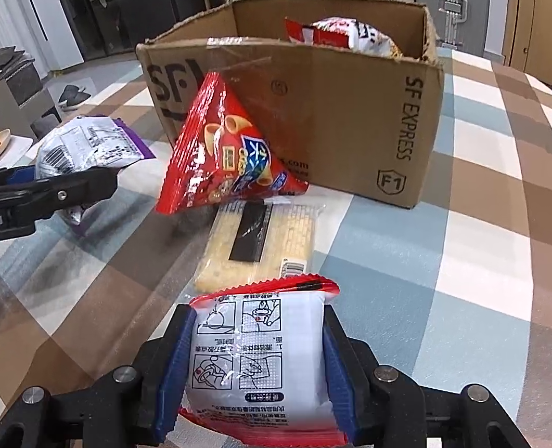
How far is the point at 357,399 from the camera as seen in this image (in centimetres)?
6.8

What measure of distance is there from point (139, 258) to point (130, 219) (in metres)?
0.04

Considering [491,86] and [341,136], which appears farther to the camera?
[491,86]

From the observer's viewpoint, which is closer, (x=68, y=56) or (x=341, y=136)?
(x=341, y=136)

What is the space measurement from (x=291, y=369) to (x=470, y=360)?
10.8 cm

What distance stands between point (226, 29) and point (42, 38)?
11.709 ft

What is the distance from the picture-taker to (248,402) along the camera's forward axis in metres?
0.09

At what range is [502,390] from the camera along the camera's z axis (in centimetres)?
11.7

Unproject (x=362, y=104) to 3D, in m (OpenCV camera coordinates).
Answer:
(0.047, -0.064, 0.158)

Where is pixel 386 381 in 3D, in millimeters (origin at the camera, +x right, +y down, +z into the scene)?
(29, 40, 72)

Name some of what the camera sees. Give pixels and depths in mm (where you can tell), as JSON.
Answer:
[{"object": "open cardboard box", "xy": [343, 110], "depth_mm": 168}, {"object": "silver bag", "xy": [89, 147], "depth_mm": 175}, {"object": "red triangular snack bag", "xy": [233, 158], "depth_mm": 177}, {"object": "clear cracker pack", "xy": [260, 241]}]

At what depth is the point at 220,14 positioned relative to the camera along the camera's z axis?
27.3 cm

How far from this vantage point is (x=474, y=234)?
0.18m

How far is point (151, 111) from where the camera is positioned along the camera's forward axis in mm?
360

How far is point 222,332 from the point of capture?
0.339ft

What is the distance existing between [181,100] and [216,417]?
0.20m

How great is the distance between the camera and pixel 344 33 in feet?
0.58
